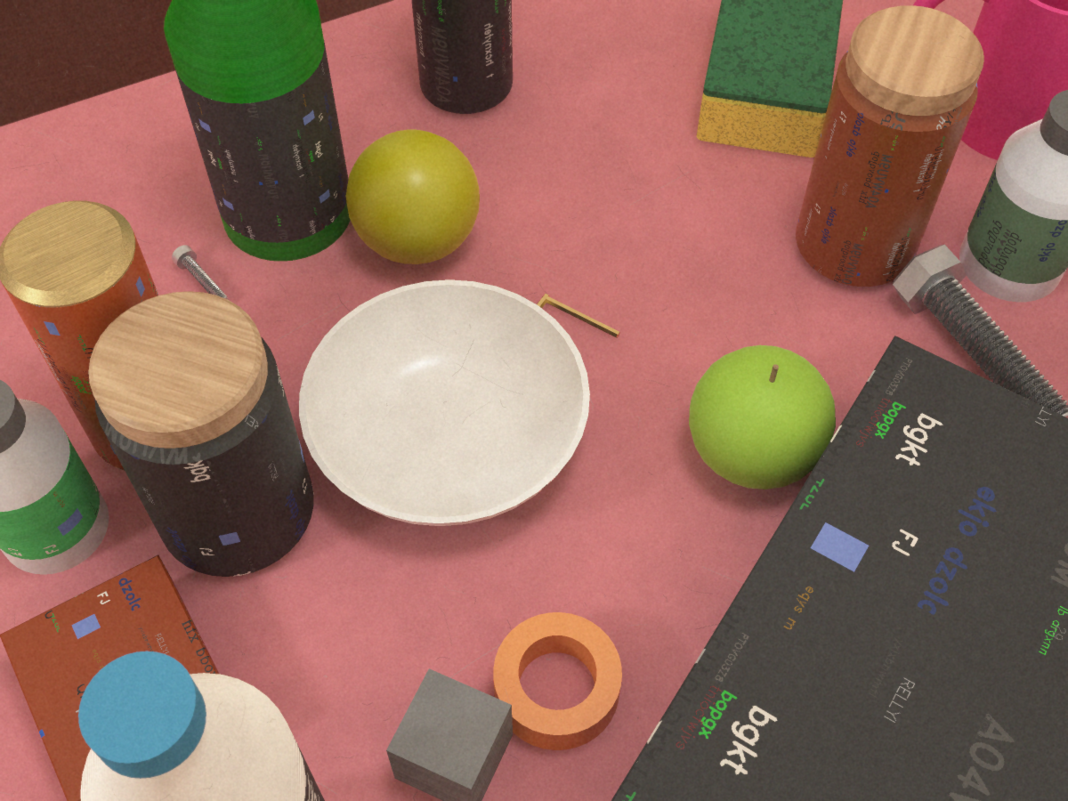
depth at the bolt at pixel x=971, y=325:
61.4 centimetres
depth at the ball at pixel x=412, y=197:
61.1 centimetres
depth at the hex key at pixel x=577, y=314:
64.2 centimetres
